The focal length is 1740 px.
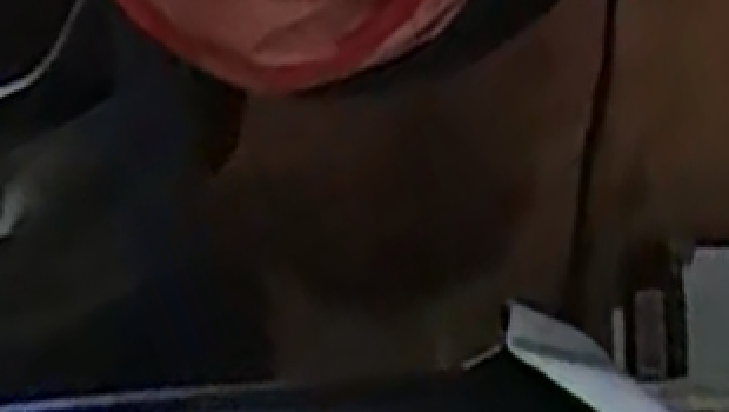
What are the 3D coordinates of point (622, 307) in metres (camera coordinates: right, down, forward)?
(0.150, 0.059, 1.009)

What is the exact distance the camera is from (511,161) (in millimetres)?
898

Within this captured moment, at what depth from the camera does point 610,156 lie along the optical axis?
3.305 feet

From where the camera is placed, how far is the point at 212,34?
0.63m

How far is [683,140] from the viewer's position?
3.407ft

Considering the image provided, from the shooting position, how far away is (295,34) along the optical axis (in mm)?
626

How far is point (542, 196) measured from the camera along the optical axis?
92.8 centimetres

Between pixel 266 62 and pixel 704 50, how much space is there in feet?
1.52

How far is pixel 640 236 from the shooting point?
3.338 feet

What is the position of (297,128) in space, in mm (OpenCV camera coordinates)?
(-33, -38, 862)

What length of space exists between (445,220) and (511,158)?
0.05m

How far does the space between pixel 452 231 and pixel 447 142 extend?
0.07 metres

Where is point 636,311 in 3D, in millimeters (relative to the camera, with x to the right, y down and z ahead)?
(156, 61, 989)

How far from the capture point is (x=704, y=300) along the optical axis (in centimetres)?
98.1

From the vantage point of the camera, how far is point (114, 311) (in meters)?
0.75
